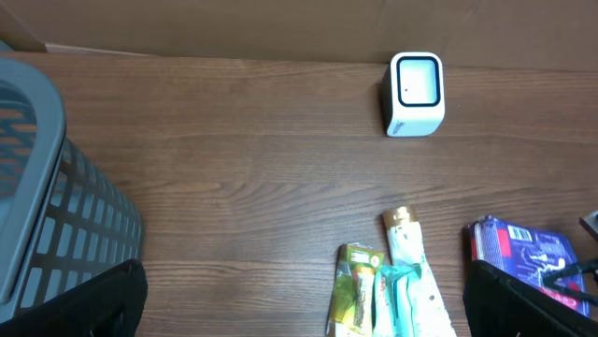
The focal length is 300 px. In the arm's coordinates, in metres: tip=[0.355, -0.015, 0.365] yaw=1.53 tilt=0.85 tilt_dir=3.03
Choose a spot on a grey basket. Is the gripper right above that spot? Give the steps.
Grey basket: at (71, 225)
Where the gripper would land: (279, 292)
Error right in the picture: about -0.185 m
Error up in the picture: about 0.049 m
Picture right, in the arm's axes = (cos(yaw), sin(yaw)) = (cos(1.53), sin(1.53)) = (0.041, 0.999)
Picture up, in the arm's axes = (-sin(yaw), cos(yaw)) = (-0.999, 0.041)
Move = error right * picture right + error up * picture up = -0.185 * (0.041, 0.999) + 0.049 * (-0.999, 0.041) = (-0.057, -0.183) m
New position = tip + move = (0.355, -0.015) + (-0.057, -0.183) = (0.298, -0.198) m
Distance to move = sqrt((-0.057)^2 + (-0.183)^2) = 0.192 m
Lined up (within 0.02 m)? 0.192 >= 0.02, so no
